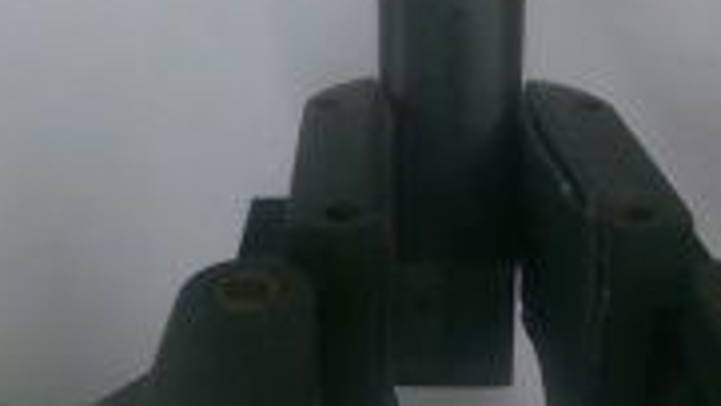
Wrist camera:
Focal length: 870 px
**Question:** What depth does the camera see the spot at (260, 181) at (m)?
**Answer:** Roughly 0.16 metres

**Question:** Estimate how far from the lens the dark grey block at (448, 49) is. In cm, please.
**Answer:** Roughly 10 centimetres

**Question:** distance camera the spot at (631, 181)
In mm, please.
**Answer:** Roughly 80 millimetres

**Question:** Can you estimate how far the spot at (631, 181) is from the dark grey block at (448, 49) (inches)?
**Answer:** Roughly 1 inch

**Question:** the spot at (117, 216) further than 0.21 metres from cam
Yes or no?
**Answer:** No

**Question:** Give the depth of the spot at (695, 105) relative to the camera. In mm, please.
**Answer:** Roughly 159 millimetres

